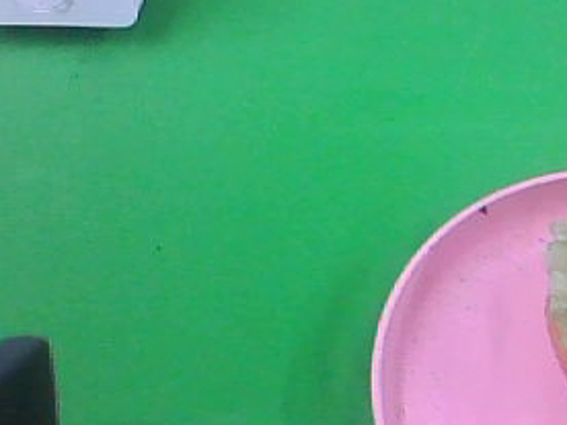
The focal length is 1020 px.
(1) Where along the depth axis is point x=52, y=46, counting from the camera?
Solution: It's about 53.5 centimeters away.
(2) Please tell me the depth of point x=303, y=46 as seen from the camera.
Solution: Around 52.0 centimeters.
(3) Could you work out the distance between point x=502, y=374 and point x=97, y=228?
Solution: Around 18.4 centimeters, point to point.
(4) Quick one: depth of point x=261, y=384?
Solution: The camera is 39.6 centimeters from point x=261, y=384.
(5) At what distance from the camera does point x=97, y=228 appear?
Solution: Estimated at 45.3 centimeters.
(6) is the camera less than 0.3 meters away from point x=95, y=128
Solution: No
